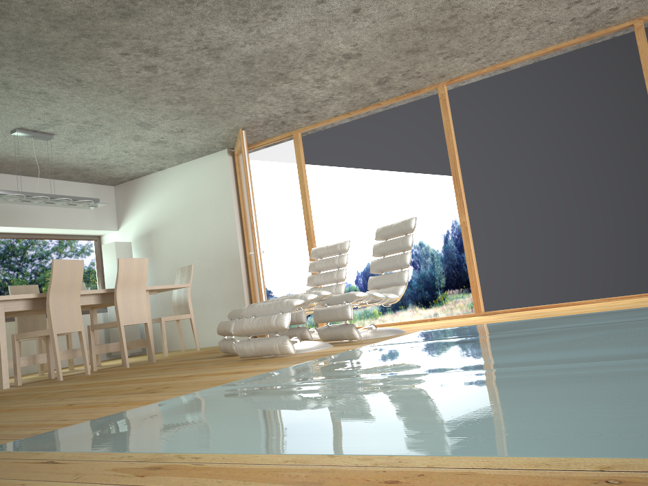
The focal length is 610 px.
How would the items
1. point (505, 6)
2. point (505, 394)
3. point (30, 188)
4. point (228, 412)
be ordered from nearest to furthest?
point (505, 394) < point (228, 412) < point (505, 6) < point (30, 188)

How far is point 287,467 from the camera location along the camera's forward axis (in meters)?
1.24

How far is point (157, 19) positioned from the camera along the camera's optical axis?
425cm

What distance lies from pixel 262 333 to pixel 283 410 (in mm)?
2464

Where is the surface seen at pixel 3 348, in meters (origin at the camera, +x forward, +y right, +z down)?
(5.08, -2.64, 0.87)

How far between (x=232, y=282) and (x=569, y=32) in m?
4.68

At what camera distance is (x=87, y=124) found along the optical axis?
6.15 meters

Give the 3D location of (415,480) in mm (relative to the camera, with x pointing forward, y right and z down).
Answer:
(1032, 153, 398)

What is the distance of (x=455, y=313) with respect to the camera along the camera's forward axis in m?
6.25

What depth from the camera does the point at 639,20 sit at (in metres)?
5.35

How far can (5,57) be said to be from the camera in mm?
4508

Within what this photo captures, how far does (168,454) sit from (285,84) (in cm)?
473

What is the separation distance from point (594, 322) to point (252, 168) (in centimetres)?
2127

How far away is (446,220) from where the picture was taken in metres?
6.32

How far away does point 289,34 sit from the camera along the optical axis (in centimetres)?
475

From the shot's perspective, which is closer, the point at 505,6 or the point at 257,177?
the point at 505,6

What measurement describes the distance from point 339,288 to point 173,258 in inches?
115

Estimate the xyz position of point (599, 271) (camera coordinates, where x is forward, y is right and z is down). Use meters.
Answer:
(5.53, 2.50, 0.26)

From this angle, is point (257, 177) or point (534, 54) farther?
point (257, 177)

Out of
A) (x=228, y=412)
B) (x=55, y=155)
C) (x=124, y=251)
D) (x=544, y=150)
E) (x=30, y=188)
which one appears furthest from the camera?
(x=124, y=251)

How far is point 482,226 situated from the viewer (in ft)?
20.1

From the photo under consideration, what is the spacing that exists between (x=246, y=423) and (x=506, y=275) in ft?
15.2

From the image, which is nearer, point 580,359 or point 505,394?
point 505,394
